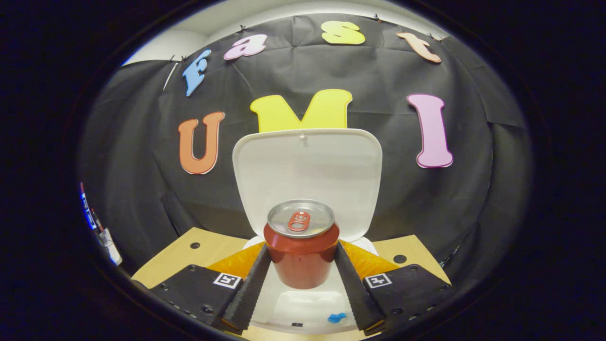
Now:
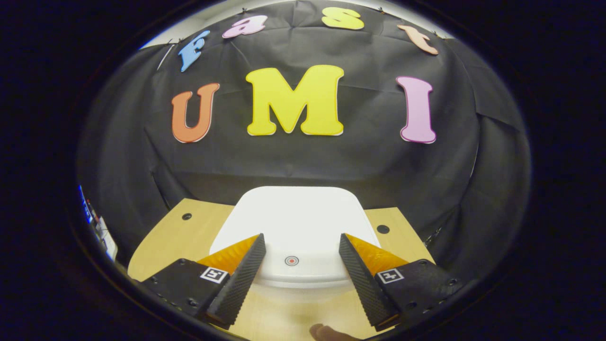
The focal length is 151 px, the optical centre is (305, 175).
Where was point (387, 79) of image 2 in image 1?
[397, 100]
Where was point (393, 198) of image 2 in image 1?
[410, 226]
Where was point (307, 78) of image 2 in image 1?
[314, 105]
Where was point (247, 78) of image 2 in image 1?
[251, 108]
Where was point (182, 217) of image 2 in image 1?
[191, 245]
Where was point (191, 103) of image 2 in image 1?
[197, 132]
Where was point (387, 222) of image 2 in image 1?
[404, 251]
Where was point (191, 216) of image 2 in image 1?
[200, 245]
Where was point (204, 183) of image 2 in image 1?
[213, 214]
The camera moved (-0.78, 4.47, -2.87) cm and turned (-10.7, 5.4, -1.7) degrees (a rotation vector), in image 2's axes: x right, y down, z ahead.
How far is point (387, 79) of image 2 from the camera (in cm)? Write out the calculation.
Same point in image 1: (397, 100)
Lens distortion: too large to triangulate
Estimated depth ~ 37.7 cm
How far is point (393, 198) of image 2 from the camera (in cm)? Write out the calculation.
Same point in image 1: (410, 226)
Lens distortion: too large to triangulate
Estimated depth ~ 60.0 cm
